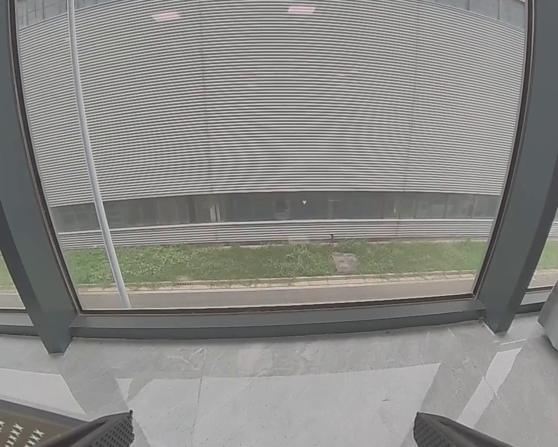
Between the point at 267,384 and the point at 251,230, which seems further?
the point at 251,230

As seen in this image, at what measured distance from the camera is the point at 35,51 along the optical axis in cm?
61.0

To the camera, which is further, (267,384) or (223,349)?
(223,349)

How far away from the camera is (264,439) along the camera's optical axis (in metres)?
0.57

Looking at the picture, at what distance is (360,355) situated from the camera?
82.0cm

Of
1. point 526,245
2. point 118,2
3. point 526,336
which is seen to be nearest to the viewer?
point 118,2

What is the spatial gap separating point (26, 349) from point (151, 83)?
0.93 metres

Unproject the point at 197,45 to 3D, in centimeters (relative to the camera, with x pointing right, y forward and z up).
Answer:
(-18.7, 66.7, 42.8)

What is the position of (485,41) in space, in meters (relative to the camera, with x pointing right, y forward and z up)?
(0.574, 0.699, 0.522)

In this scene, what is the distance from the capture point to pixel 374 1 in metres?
0.66

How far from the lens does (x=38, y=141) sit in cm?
69.9

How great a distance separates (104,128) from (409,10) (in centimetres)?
83.3

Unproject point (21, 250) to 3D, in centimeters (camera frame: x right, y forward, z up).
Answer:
(-68.6, 65.3, -5.2)

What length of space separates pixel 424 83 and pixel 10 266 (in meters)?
1.21

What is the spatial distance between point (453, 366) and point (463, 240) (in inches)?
16.12

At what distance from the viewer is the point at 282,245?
0.88 m

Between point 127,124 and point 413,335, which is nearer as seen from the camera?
point 127,124

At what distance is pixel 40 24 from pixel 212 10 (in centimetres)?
45.8

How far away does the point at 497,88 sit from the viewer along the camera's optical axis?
74.9 cm

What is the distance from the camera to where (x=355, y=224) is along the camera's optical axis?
873 mm

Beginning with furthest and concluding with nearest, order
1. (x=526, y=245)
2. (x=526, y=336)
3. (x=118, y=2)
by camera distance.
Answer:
1. (x=526, y=336)
2. (x=526, y=245)
3. (x=118, y=2)

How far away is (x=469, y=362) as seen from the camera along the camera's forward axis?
2.522ft

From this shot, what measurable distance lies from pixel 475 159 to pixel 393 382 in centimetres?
68.8
